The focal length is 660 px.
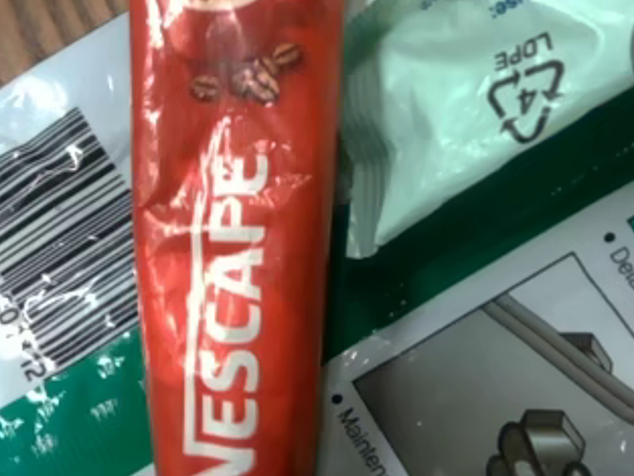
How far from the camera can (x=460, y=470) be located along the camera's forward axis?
93 mm

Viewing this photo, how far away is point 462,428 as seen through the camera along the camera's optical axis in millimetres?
95

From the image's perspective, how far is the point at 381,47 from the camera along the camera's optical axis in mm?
90

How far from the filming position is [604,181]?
104mm

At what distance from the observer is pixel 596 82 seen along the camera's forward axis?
0.07 m

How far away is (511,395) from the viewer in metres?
0.10

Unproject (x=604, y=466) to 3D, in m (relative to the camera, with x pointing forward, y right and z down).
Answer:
(0.091, 0.038, 0.031)

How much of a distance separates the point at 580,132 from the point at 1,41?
0.354 feet

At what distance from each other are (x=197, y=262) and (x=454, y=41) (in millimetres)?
41

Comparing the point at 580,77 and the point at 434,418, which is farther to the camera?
the point at 434,418

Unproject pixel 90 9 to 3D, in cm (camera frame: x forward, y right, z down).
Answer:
(12.7, -4.5, -4.5)

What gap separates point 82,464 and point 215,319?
0.04 metres

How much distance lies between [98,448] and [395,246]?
0.185 ft

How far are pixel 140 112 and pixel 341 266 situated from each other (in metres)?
0.04

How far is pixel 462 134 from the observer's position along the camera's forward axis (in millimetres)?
82

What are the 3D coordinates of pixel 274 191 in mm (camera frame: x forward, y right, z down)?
(80, -5, -6)

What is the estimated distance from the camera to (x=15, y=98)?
108mm

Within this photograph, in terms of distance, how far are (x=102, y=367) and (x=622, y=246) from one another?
0.265 ft

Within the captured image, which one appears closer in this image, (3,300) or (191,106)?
(191,106)

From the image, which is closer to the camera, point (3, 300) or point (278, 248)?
point (278, 248)

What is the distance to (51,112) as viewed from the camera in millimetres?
107
